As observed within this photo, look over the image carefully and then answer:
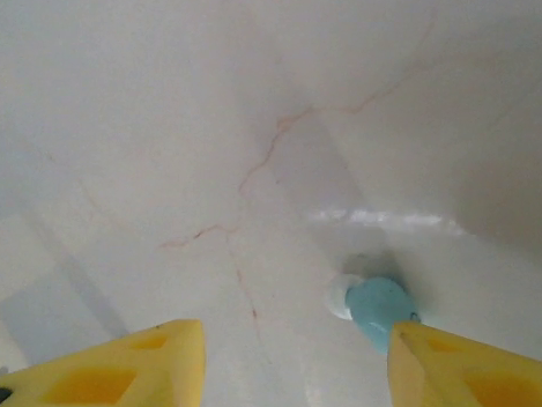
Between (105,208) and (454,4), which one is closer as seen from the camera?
(454,4)

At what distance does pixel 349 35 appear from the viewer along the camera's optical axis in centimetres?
9.6

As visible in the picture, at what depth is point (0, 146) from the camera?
0.211 m

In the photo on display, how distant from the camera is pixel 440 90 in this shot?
9.1 cm

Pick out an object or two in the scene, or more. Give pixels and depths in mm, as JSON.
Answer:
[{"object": "light-blue earbud", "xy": [377, 306], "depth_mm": 117}]

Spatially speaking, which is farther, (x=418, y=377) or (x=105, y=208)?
(x=105, y=208)

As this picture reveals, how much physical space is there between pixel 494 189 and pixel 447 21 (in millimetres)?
37

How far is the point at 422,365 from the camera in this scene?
0.238ft

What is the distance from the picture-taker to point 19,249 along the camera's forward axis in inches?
10.15

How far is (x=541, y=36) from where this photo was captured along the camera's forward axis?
7.7 centimetres

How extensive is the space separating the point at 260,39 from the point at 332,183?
0.133 feet

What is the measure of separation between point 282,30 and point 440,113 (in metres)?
0.041

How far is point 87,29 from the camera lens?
0.142 metres

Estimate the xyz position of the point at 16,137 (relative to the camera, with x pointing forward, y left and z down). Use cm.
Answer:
(19.9, 11.1, -2.9)

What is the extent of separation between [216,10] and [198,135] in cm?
3.8

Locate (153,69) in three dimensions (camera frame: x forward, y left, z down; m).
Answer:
(0.134, 0.035, -0.040)

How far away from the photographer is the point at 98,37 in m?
0.140

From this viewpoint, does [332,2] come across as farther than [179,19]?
No
